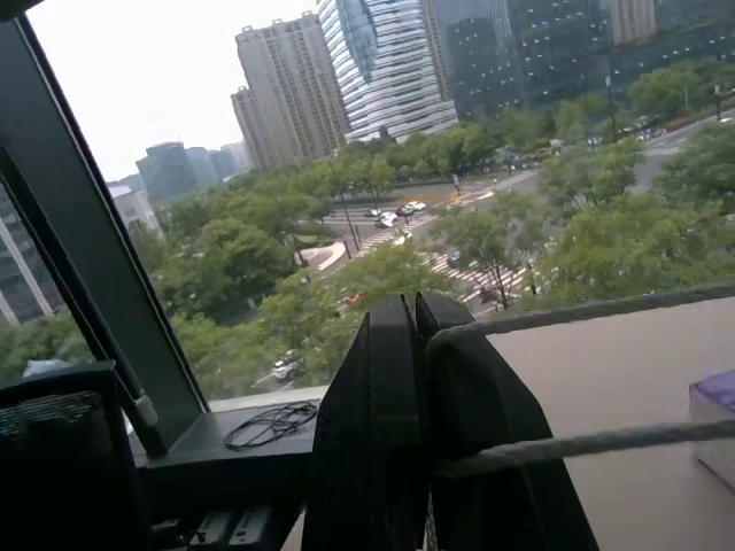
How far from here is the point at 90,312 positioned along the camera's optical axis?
880 mm

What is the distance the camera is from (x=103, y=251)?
35.70 inches

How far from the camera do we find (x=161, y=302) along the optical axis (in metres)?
0.99

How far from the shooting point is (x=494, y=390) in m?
0.07

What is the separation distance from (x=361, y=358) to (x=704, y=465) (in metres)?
0.34

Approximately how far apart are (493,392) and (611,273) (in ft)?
2.96

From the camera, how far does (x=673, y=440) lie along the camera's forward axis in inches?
2.63

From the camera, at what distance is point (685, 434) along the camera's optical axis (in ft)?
0.22

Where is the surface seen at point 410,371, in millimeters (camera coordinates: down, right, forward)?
(15, 6, 69)

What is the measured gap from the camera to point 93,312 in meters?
0.88

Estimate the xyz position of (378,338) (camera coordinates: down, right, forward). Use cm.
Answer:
(1.0, 0.2, 7.6)

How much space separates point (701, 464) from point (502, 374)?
330mm

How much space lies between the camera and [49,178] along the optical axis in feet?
2.78

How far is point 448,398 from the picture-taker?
0.07 m

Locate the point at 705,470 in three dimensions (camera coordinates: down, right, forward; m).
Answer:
(0.130, 0.225, 0.298)
